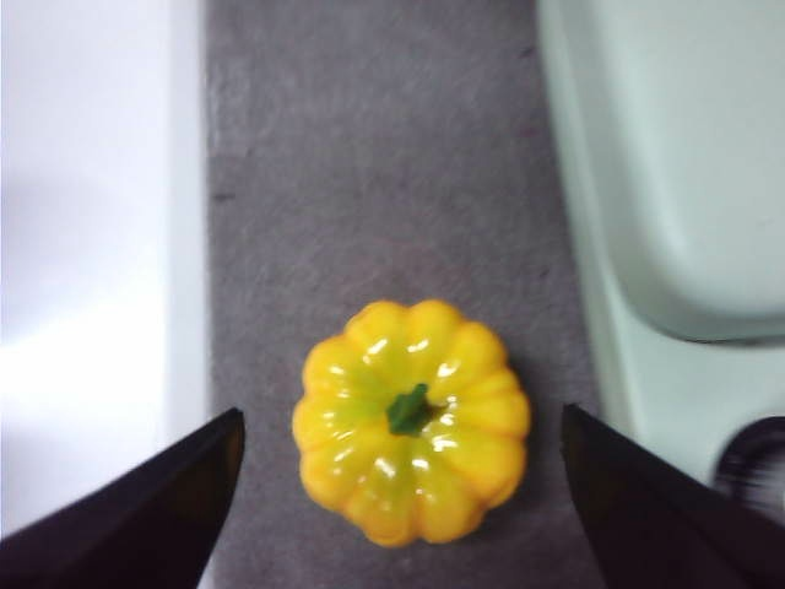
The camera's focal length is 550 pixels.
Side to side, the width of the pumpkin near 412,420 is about 7.4 cm.
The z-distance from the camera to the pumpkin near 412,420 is 16.5 cm.
